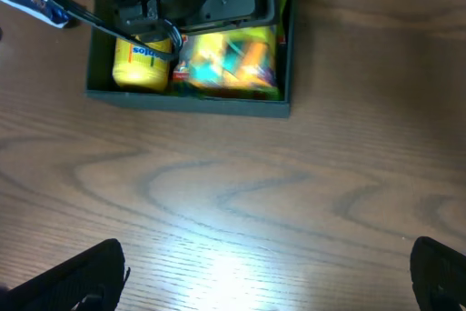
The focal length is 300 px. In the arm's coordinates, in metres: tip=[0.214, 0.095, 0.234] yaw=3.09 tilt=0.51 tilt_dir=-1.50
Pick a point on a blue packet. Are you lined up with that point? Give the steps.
Blue packet: pixel (40, 8)
Going straight down, the gripper lands at: (277, 201)
Offset right in the picture ~ -0.283 m
Offset up in the picture ~ 0.225 m
Picture right, in the arm's axes = (cos(yaw), sin(yaw)) = (cos(3.09), sin(3.09)) = (-0.999, 0.052)
Picture up, in the arm's axes = (-sin(yaw), cos(yaw)) = (-0.052, -0.999)
Move = offset right * picture right + offset up * picture up = -0.283 * (-0.999, 0.052) + 0.225 * (-0.052, -0.999) = (0.271, -0.239) m
New position = tip + move = (0.214, 0.095) + (0.271, -0.239) = (0.485, -0.144) m
Length of the move = sqrt(0.271**2 + (-0.239)**2) = 0.361 m
Lined up (within 0.02 m)? 0.361 >= 0.02, so no
